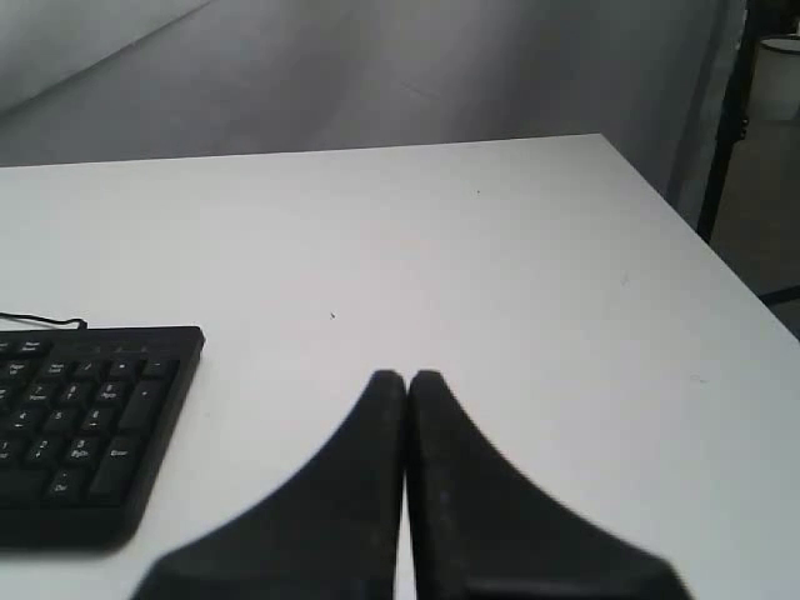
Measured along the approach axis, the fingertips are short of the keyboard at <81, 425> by 0.182 m.
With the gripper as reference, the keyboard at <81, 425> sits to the left.
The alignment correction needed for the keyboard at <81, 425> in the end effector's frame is 0.168 m to the left and 0.116 m down.
